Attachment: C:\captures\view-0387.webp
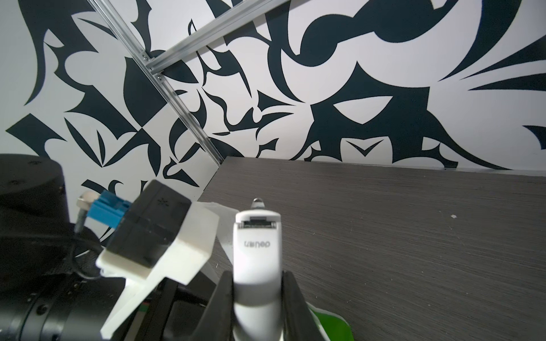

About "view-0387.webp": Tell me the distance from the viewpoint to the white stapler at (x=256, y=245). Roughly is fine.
Approx. 8 cm
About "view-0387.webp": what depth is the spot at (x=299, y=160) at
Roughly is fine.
Approx. 64 cm
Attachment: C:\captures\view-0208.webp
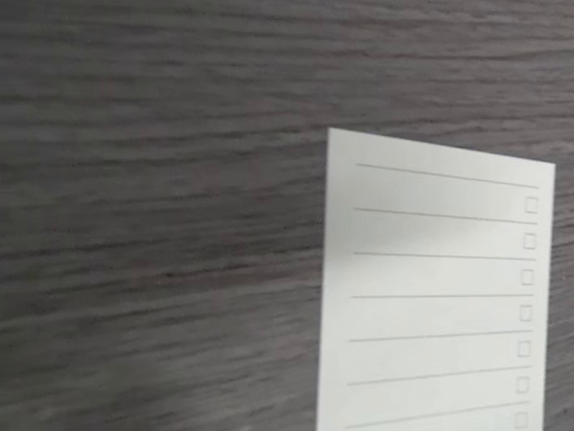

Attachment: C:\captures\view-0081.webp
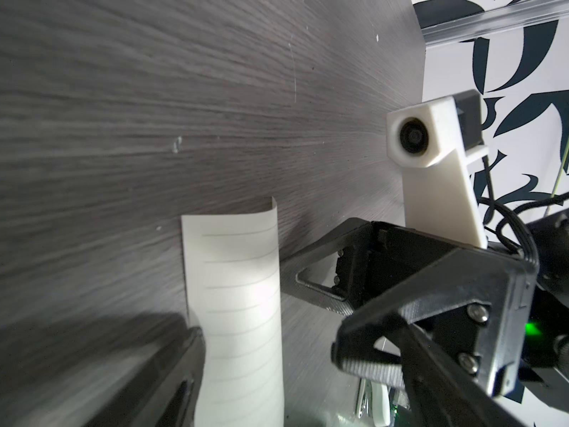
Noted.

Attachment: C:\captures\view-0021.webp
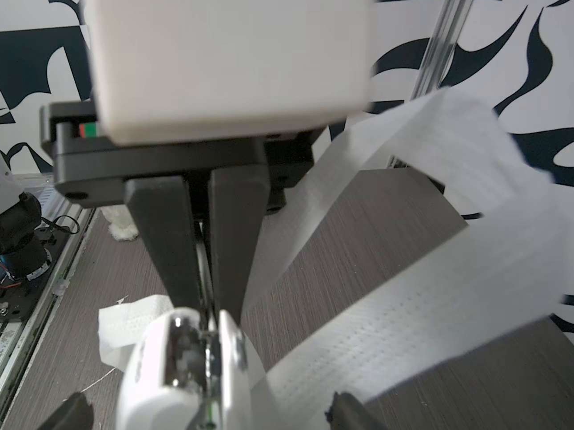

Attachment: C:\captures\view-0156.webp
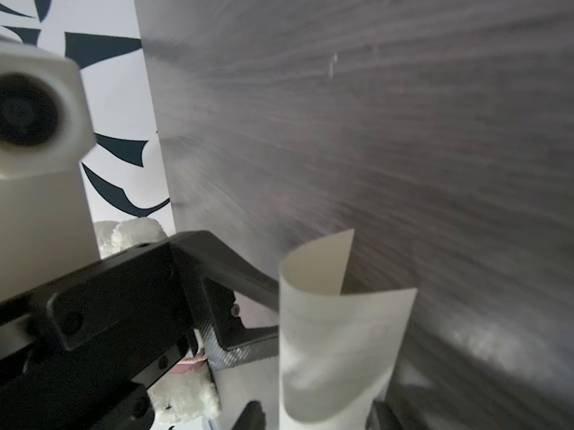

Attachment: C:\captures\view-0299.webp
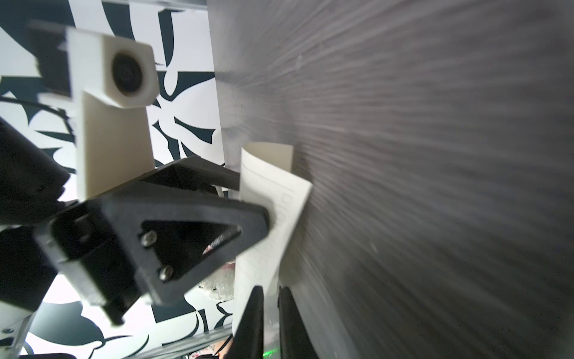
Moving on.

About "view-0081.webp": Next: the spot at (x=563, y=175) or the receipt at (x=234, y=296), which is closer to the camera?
The receipt at (x=234, y=296)
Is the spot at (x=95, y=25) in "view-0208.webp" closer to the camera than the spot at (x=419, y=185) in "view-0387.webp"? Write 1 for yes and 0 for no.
1
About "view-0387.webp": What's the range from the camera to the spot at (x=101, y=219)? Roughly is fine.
Approx. 9 cm
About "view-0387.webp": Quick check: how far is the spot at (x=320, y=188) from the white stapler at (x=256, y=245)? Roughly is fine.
Approx. 48 cm
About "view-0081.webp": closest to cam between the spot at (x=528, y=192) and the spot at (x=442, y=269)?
The spot at (x=442, y=269)
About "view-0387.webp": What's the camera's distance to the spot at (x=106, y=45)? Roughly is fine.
Approx. 53 cm
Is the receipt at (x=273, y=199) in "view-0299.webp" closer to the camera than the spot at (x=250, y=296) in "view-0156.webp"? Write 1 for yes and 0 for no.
1
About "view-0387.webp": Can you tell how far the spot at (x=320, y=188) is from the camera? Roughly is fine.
Approx. 53 cm
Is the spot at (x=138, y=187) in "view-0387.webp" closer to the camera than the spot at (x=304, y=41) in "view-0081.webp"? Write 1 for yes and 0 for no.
0
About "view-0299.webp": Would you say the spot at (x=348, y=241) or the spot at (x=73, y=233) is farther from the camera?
The spot at (x=73, y=233)
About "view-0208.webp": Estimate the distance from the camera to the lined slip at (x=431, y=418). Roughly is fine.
Approx. 14 cm
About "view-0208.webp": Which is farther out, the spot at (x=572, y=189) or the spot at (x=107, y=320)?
The spot at (x=572, y=189)
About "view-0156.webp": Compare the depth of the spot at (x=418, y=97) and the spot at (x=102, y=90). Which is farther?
The spot at (x=102, y=90)
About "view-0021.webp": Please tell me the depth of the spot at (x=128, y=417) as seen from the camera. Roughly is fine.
Approx. 6 cm
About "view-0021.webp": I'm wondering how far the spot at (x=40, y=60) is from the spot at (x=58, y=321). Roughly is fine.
Approx. 49 cm
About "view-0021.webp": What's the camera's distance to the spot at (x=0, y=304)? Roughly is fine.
Approx. 36 cm
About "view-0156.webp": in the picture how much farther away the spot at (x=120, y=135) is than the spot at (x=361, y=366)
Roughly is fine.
Approx. 48 cm
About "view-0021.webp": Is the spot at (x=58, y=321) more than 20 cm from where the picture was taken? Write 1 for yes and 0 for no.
1
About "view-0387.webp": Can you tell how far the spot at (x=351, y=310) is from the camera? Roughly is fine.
Approx. 34 cm
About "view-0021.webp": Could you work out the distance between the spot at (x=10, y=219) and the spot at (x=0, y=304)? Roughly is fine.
Approx. 13 cm
